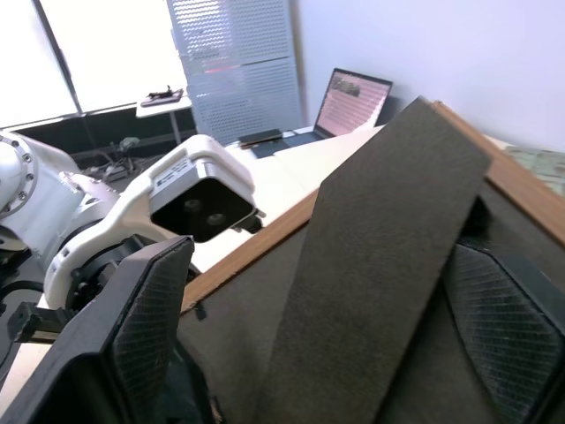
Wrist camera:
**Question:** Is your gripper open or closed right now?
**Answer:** My gripper is open, with its two fingers spread apart.

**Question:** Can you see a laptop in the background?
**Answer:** Yes, there is an open laptop in the background.

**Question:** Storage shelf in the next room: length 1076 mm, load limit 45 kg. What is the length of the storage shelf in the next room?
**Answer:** The storage shelf in the next room is 1076 mm long.

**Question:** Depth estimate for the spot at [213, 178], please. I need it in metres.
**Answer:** Approximately 0.149 m.

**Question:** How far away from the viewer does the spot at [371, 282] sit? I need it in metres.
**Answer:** Somewhere near 0.097 m.

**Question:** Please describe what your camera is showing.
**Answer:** Two black ribbed gripper fingers are spread on either side of a dark, flat-faced block above a dark surface with a wooden edge, with a white robot arm on the left and an open laptop on a table behind.

